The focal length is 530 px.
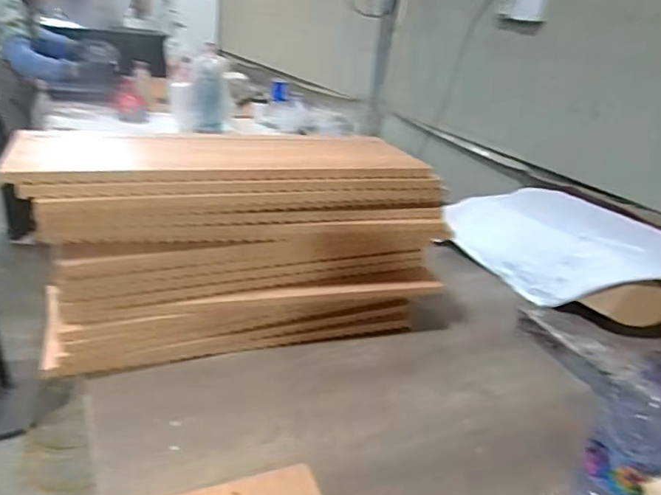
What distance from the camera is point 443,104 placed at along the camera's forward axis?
60.68 inches

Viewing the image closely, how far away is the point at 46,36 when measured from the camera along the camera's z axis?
8.208 ft

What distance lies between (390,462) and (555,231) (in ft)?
1.872

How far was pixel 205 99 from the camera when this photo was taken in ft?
5.948

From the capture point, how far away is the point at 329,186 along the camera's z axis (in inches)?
26.67

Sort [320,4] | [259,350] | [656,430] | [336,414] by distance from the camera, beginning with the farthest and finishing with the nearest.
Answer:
[320,4] > [259,350] > [336,414] > [656,430]

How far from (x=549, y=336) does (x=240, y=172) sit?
1.655 feet

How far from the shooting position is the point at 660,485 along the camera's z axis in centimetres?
47.5

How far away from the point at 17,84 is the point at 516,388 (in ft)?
7.816

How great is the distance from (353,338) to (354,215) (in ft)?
0.654

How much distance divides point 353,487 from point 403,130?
1.402 metres

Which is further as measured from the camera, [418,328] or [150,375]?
[418,328]

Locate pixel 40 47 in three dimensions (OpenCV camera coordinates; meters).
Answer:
(-1.345, -0.929, 2.501)

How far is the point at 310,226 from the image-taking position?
704mm

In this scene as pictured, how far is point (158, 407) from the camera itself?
2.049 feet

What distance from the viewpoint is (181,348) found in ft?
2.339

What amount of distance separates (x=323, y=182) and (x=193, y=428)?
0.330 metres

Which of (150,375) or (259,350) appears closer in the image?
(150,375)

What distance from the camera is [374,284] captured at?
2.672 ft

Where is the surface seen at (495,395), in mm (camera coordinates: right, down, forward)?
(220, 196, 695)

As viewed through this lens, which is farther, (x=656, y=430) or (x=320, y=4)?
(x=320, y=4)

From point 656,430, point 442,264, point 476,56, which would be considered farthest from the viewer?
point 476,56

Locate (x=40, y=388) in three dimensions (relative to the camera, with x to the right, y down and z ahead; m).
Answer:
(-0.917, 0.446, 1.709)
